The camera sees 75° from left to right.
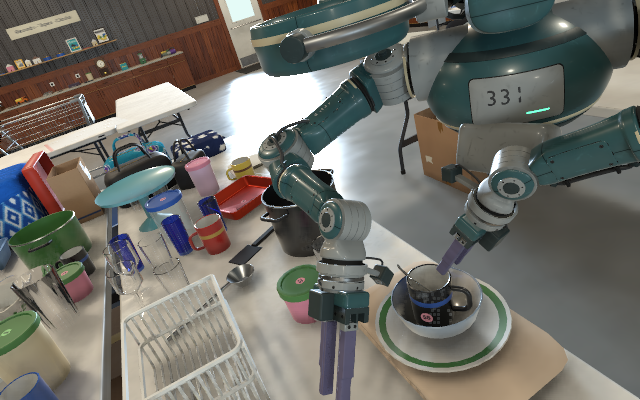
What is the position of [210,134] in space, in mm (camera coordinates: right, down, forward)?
(-595, -356, 2259)

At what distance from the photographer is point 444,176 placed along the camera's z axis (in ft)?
2.15

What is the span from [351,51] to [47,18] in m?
10.71

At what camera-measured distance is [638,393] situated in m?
1.32

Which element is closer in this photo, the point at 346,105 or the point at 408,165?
the point at 346,105

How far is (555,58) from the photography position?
573mm

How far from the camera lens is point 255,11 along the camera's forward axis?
10469 mm

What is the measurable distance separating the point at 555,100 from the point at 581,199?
2.00m

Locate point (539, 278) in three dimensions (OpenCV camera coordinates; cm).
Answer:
(97.7, 35.0, 185.1)

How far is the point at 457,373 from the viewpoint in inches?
27.31

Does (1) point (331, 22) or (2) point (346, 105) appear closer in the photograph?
(1) point (331, 22)

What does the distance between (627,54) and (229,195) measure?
1.36 metres

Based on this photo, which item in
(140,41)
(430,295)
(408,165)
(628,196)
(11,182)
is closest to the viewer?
(430,295)

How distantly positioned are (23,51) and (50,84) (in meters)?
0.78

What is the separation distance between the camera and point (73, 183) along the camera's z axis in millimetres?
1817

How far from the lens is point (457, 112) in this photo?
65.7 cm

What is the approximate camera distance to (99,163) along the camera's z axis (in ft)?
19.63

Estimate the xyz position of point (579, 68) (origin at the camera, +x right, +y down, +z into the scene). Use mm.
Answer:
(359, -182, 576)

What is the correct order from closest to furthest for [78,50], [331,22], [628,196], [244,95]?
[331,22]
[628,196]
[244,95]
[78,50]

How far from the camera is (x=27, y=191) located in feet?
6.02

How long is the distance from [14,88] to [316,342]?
1071.0 centimetres

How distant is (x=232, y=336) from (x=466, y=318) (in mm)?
530

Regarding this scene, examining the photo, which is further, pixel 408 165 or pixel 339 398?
pixel 408 165
